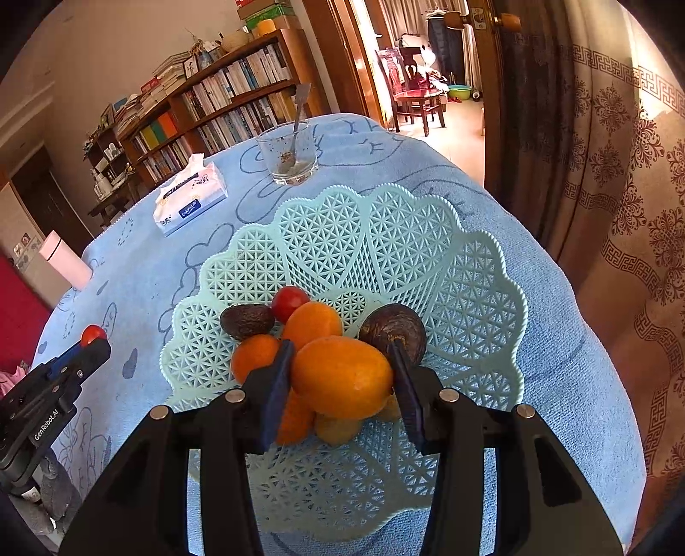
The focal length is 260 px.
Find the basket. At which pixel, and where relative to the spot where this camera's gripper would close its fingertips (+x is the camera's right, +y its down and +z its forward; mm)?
(471, 274), offset (71, -40, 3)

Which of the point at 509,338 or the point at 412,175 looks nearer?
the point at 509,338

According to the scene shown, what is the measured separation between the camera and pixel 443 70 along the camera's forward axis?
9.580ft

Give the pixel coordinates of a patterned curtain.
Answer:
[621, 171]

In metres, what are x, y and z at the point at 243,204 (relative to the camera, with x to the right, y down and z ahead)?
(-0.130, -0.103, 0.332)

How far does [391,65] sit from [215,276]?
2.859 meters

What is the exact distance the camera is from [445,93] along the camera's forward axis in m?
2.471

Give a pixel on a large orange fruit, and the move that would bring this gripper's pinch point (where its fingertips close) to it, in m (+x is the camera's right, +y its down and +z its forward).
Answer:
(343, 379), offset (0.000, 0.000, -0.036)

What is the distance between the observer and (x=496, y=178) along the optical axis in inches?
22.08

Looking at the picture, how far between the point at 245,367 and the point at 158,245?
33.5 centimetres

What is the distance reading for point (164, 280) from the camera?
286 mm

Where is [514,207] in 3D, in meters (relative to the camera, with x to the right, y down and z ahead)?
(0.690, -0.286, 0.843)

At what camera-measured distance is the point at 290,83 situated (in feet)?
3.011

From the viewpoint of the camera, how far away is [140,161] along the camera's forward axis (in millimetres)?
1497

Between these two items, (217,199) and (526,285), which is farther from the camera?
(217,199)

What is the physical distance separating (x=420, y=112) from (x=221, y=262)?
2.745 meters

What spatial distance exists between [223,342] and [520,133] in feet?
3.301

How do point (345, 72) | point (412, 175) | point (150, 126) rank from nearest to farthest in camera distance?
point (412, 175)
point (345, 72)
point (150, 126)

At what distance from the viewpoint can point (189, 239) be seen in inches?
12.74

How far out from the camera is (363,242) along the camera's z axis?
0.192 metres

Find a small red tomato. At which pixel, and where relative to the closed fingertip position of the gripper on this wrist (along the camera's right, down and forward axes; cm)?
(289, 300), offset (-3.5, -2.2, 4.7)
